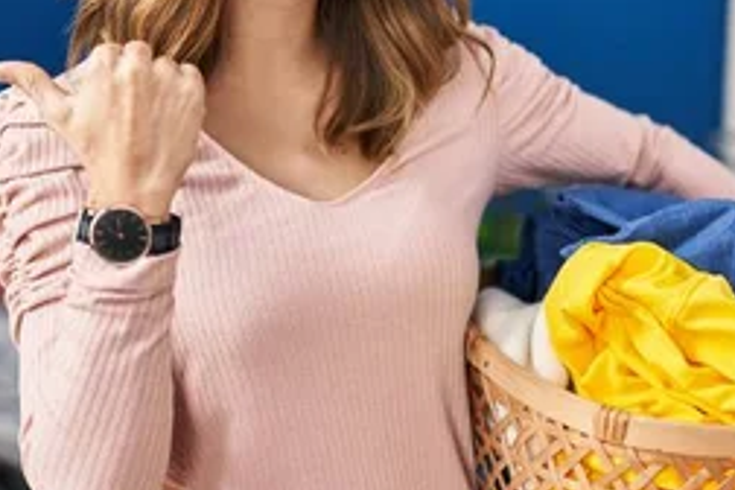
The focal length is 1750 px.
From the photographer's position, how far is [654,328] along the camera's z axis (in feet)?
4.42

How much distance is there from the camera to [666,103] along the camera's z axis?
385 cm

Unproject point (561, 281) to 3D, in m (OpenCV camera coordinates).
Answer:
(0.15, 0.03, 1.37)

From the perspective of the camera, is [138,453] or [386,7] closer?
[138,453]

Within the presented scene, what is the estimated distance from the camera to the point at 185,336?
1333 mm

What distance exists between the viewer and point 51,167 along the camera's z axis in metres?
1.30

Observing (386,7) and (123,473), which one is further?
(386,7)

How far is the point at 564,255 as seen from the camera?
151 cm

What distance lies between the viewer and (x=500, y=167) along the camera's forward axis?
63.5 inches

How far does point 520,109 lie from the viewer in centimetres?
160

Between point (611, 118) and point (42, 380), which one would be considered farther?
point (611, 118)

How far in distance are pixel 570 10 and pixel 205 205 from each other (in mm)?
2509

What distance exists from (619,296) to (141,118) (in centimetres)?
42

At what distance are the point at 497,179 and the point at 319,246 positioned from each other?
287 mm

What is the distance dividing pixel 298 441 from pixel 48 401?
0.23 m

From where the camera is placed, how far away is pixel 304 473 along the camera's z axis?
1385 millimetres

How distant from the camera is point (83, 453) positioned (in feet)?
4.04

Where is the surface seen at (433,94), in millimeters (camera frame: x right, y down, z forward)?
(57, -132, 1531)

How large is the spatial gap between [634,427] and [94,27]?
22.3 inches

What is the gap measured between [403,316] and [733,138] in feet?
8.17

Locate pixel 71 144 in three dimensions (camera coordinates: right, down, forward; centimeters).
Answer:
(-20, -7, 119)
